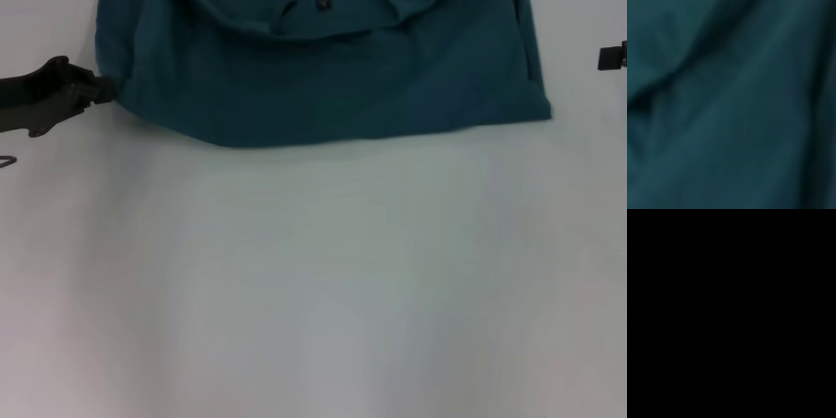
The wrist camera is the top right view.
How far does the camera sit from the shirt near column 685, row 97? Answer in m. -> It's roughly 0.385 meters from the lens.
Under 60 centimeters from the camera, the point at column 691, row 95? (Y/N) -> Y
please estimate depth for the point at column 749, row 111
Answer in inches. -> Roughly 13.8 inches from the viewpoint.
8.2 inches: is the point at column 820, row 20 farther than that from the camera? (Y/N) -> Y
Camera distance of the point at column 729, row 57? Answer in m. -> That's 0.383 meters.
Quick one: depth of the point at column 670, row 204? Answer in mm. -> Somewhere near 349 millimeters.
